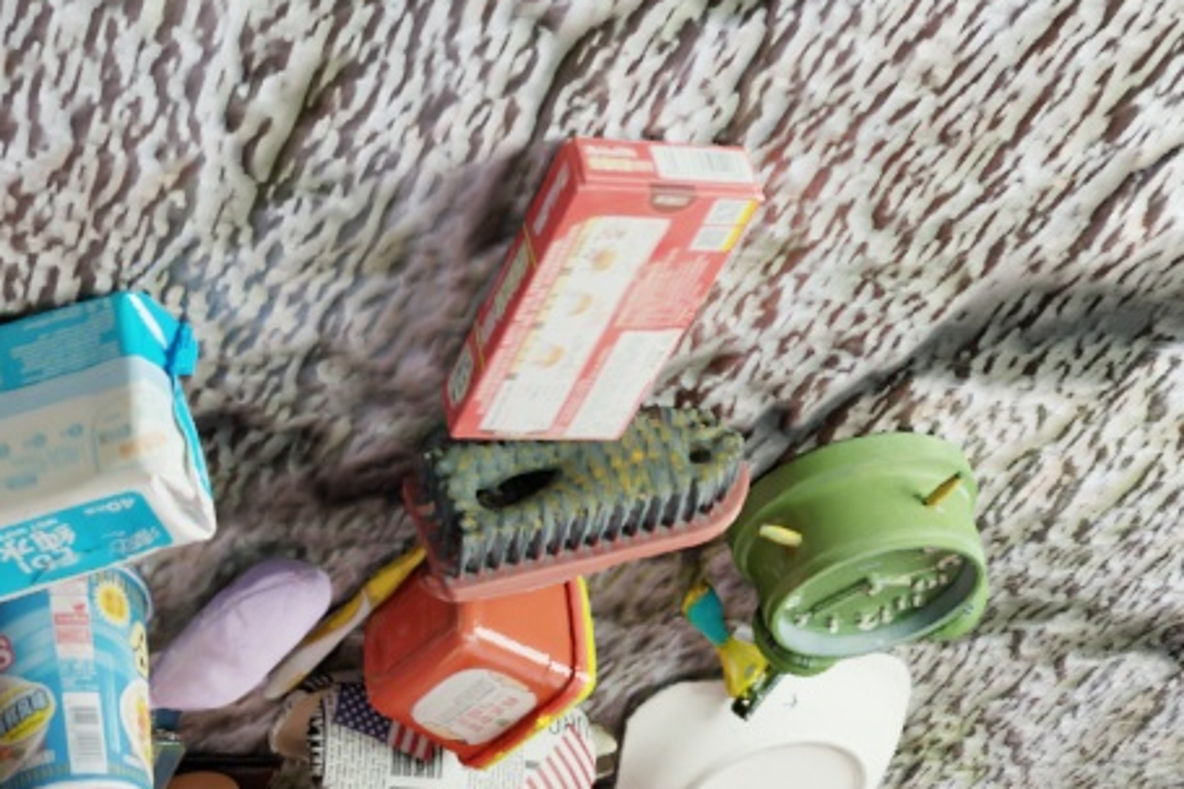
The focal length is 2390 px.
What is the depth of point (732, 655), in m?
1.162
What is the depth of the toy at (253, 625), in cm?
107.6
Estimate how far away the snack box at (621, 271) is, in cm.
91.0
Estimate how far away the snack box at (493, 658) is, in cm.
109.1
